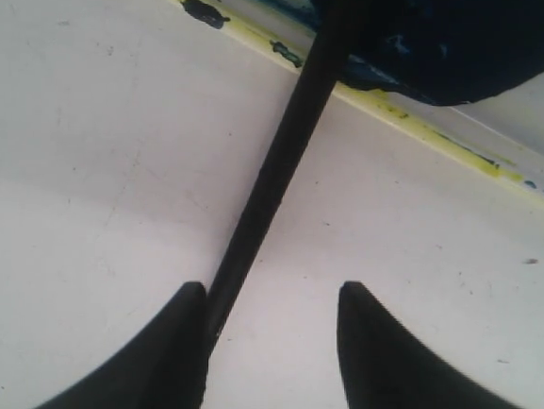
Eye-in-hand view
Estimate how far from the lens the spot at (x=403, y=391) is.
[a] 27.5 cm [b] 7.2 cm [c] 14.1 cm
b
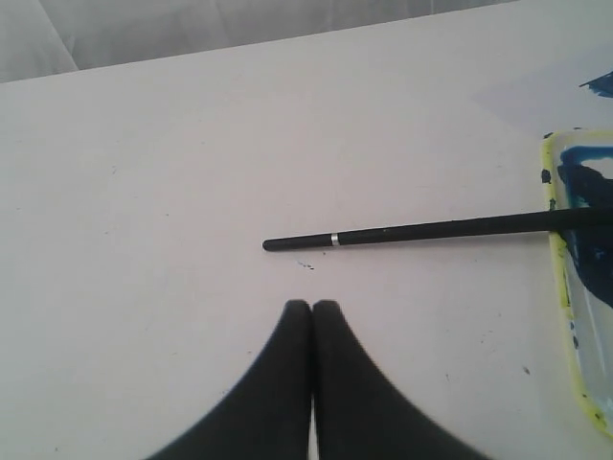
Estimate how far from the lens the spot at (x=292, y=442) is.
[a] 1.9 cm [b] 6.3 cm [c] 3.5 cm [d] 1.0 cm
b
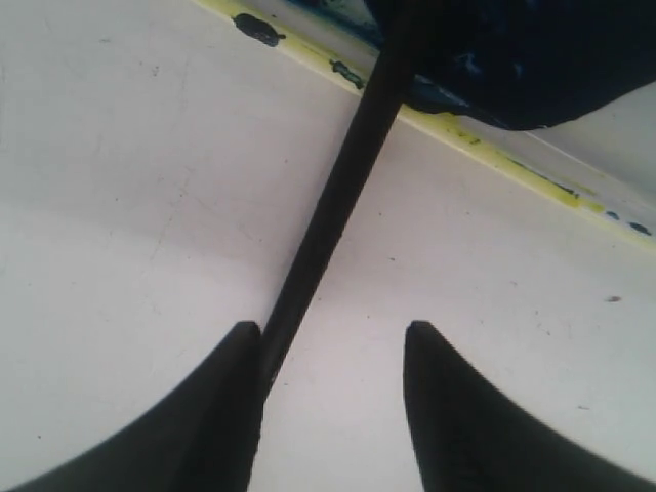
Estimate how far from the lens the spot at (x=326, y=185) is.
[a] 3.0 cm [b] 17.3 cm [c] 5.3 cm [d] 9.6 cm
b
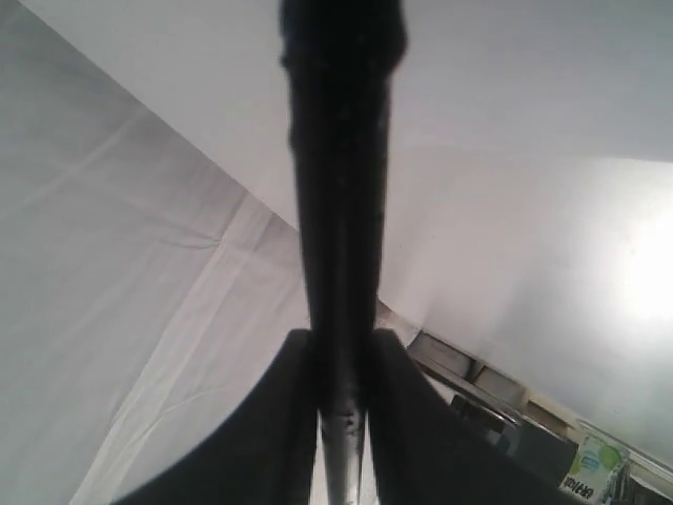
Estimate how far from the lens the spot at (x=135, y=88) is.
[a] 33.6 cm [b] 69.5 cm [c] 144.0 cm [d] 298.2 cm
a
